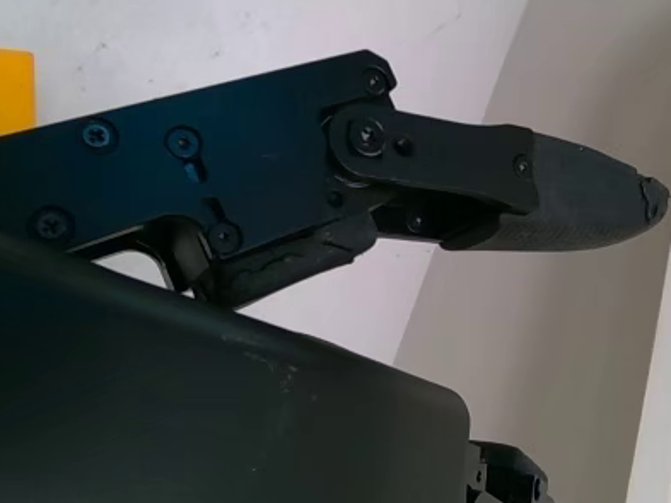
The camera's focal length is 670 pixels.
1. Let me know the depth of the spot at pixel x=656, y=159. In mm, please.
1035 millimetres
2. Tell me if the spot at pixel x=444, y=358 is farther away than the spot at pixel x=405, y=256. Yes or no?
yes
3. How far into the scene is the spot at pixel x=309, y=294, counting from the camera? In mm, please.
548 millimetres
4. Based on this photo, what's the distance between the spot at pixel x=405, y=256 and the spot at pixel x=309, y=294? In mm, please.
193 millimetres
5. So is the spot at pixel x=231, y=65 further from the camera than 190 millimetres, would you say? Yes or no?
yes
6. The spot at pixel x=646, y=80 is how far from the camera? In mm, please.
1096 millimetres
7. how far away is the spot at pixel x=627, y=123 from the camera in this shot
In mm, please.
1078 millimetres
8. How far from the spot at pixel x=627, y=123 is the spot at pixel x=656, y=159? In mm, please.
84 millimetres
